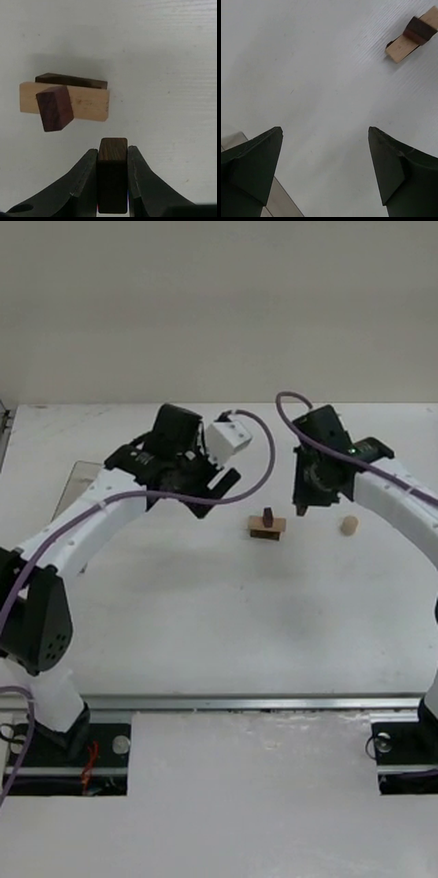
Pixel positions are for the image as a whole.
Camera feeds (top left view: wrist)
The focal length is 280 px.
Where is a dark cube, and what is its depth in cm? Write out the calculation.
Position in the image: (112, 175)
Opposite edges: (112, 137), (112, 213)
Apparent size = 213 - 137 = 76 px
Real size ≈ 3.9 cm
Distance = focal length * real size / apparent size = 280 * 3.9 / 76 = 14.4 cm
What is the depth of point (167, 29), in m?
0.244
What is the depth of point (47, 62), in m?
0.267
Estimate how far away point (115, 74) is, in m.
0.262
